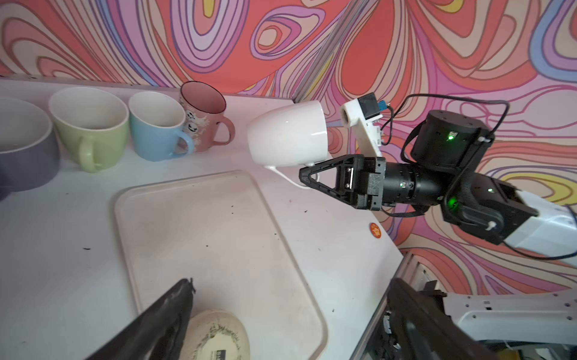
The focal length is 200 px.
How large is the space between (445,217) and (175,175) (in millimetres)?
468

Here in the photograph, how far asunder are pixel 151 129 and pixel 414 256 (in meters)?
0.841

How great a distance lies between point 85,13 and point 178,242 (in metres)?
0.427

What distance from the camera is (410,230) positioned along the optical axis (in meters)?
0.708

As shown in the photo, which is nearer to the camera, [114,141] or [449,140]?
[449,140]

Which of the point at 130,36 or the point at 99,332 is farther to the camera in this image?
the point at 130,36

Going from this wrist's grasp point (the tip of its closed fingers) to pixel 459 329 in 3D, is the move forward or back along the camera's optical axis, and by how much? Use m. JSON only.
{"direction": "back", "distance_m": 0.030}

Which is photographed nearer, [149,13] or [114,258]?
[114,258]

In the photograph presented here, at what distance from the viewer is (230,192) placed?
0.453m

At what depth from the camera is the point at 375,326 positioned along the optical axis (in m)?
0.464

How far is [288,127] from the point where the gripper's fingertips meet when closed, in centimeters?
19.6

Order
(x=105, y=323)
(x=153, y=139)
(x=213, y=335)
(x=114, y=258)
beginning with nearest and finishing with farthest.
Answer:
(x=213, y=335) < (x=105, y=323) < (x=114, y=258) < (x=153, y=139)

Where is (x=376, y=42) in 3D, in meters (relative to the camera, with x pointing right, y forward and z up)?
(0.284, 0.668, 0.417)

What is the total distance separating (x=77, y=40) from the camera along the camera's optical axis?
387 mm

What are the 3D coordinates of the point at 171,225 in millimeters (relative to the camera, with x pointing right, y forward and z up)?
(-208, 352, -80)

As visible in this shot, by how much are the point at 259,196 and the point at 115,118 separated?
11.67 inches

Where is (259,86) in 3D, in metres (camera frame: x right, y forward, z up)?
(-0.113, 0.746, 0.314)

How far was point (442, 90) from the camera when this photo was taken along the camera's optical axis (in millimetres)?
576

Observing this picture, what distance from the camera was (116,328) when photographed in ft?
0.846

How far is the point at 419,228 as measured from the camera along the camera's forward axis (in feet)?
2.256

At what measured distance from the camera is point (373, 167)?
25.7 centimetres

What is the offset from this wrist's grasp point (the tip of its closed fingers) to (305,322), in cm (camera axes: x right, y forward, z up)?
(3.0, 29.1, -21.0)

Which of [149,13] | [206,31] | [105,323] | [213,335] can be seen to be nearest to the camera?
[213,335]

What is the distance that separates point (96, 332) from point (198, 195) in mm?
222

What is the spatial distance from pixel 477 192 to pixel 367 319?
364 mm

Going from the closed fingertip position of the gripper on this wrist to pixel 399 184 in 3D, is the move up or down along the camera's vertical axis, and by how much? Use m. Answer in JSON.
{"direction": "up", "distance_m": 0.041}

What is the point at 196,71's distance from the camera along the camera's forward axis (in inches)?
22.46
